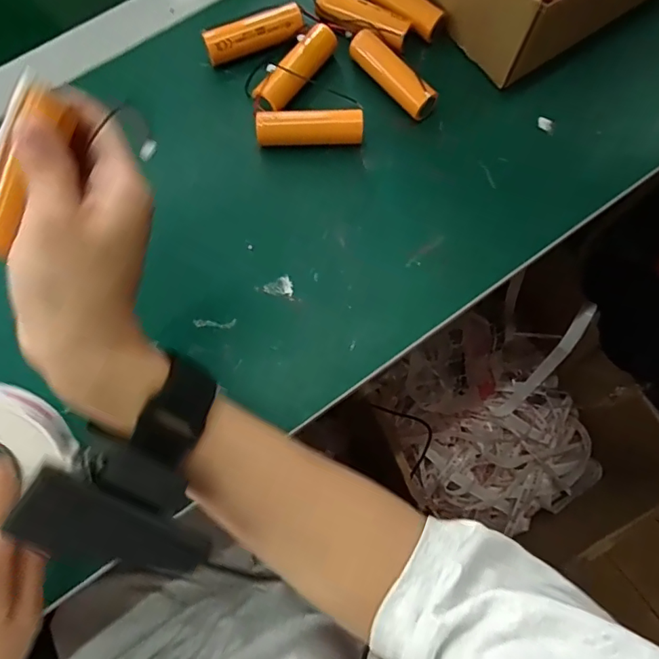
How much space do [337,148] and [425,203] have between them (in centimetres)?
7.3

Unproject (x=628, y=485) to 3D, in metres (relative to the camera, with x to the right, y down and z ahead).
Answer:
(0.489, 0.256, 0.827)

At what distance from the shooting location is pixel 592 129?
359 mm

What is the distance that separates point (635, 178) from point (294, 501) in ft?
1.027

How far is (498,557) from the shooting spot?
0.260 meters

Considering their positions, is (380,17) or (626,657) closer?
(626,657)

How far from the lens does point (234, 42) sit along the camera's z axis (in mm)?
354

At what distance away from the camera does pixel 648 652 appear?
0.638ft

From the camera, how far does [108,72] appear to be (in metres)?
0.371

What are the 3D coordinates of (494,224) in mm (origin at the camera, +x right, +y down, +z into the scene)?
(111, -71, 340)

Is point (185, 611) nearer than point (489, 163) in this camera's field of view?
No

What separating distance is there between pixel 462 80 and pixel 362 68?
0.074 metres

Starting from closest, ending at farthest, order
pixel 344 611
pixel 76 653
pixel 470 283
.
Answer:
pixel 344 611 < pixel 470 283 < pixel 76 653

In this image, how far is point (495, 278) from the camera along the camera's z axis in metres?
0.329

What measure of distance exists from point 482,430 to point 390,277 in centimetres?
58.9

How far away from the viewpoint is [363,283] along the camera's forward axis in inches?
12.95

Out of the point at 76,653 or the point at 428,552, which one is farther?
the point at 76,653

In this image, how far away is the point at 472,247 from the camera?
33.6 centimetres

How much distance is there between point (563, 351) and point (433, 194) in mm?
504

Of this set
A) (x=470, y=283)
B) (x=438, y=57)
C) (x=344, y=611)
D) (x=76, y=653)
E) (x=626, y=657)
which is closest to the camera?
(x=626, y=657)

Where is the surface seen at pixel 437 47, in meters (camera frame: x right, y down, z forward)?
(0.080, -0.209, 0.375)

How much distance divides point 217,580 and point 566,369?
26.73 inches

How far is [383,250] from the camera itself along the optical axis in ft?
1.096
